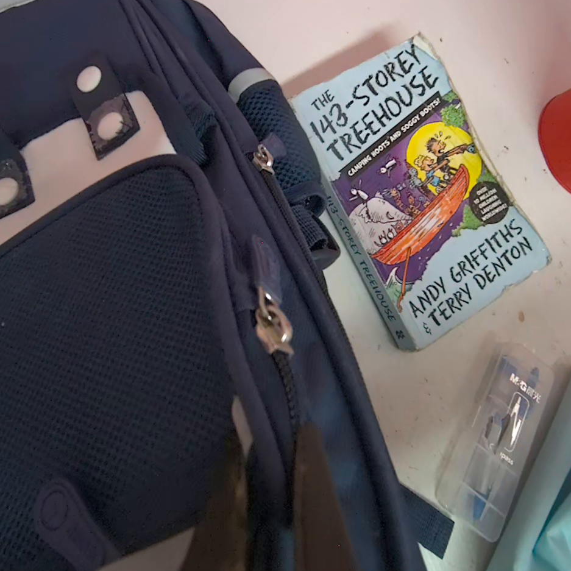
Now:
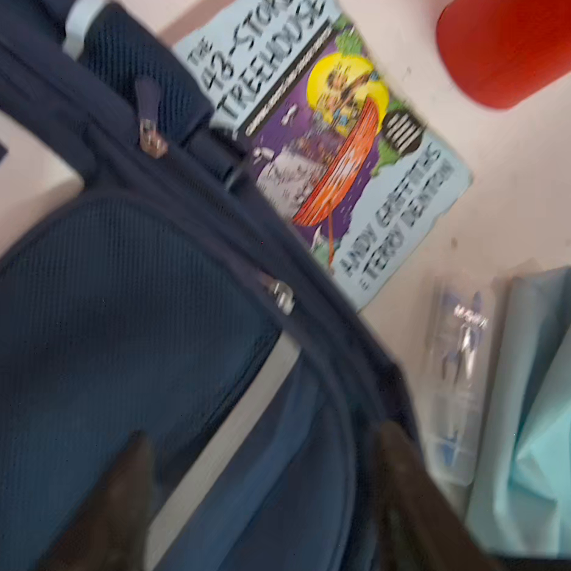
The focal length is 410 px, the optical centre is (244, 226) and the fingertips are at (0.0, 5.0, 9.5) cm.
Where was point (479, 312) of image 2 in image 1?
[534, 387]
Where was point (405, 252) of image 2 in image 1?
[470, 311]
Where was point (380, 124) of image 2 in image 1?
[469, 191]
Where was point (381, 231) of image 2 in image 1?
[451, 286]
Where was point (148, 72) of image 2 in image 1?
[278, 131]
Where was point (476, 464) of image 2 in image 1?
[504, 525]
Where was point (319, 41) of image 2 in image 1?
[426, 109]
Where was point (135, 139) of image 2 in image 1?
[248, 151]
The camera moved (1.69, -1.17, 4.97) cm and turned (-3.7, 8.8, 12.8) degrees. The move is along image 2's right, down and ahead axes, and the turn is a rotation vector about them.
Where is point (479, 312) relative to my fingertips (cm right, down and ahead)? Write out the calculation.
Same point in image 1: (534, 387)
Lens distortion: small, but non-square pixels can throw off triangulation
Estimated depth ~ 29.3 cm
Right of the camera ~ 16.8 cm
Down from the camera ~ 5.8 cm
From the fingertips = (right, down, depth) - fingertips = (16.8, 5.8, 29.3) - (0.0, 5.0, 9.5) = (16.8, 0.8, 19.8) cm
If I closed now, would that point be between the fingertips? no
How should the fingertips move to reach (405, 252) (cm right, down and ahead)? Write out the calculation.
Same point in image 1: (470, 311)
Lens distortion: small, but non-square pixels can throw off triangulation
Estimated depth ~ 27.4 cm
Right of the camera = (x - centre x) * depth / focal length = (405 - 244) * 27.4 / 410 = 10.8 cm
Down from the camera = (y - centre y) * depth / focal length = (252 - 226) * 27.4 / 410 = 1.7 cm
From the fingertips = (right, down, depth) - fingertips = (10.8, 1.7, 27.4) - (0.0, 5.0, 9.5) = (10.8, -3.3, 17.9) cm
If I closed now, would that point be between the fingertips? no
